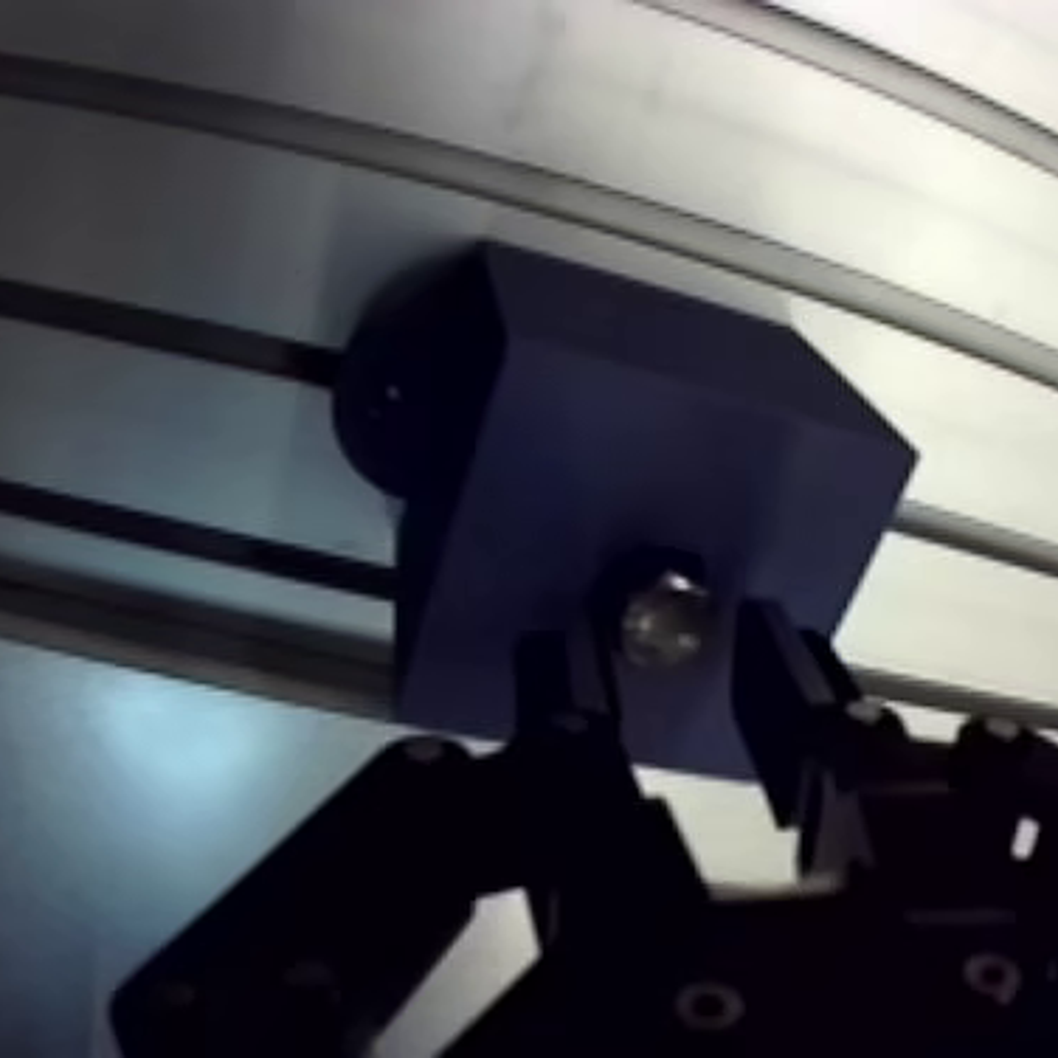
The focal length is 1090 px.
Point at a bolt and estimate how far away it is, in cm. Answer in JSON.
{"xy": [662, 620], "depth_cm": 17.3}
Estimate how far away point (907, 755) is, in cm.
12.6
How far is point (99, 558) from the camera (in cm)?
25.5
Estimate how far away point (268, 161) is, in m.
0.211
